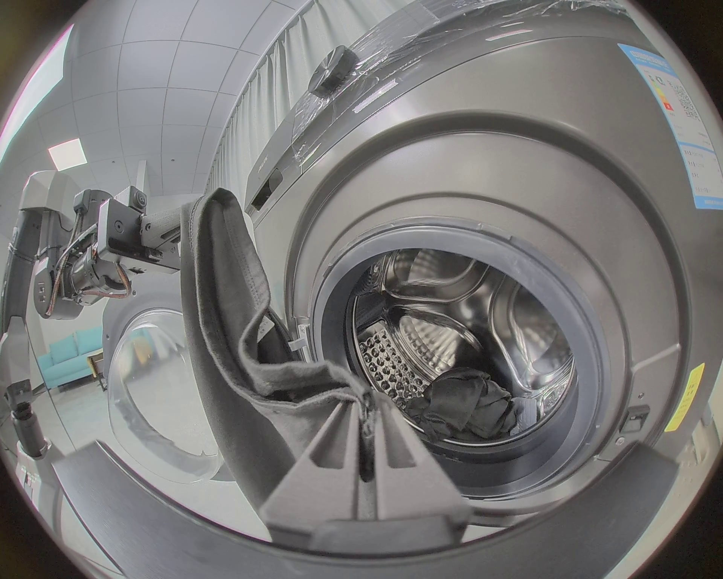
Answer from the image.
- Tell which is farther away: the spot at <408, 118> or the spot at <347, 349>.
- the spot at <347, 349>
- Could you work out the distance between the spot at <201, 165> and the spot at <540, 296>?
- 3882 millimeters
- The spot at <392, 167> — depth?
- 136 millimeters
- I want to know how far the spot at <408, 118> is from the spot at <347, 349>.
- 294 millimeters
- By how much does the camera's distance to the spot at <382, 308> exceed its distance to the spot at <540, 296>?
- 440 millimeters
- Estimate the depth separation of the spot at <201, 165> relative to the spot at <479, 392>.
- 1930 millimeters
- Please estimate how far the spot at <382, 308> lies from the spot at <479, 392>.
- 319 millimeters
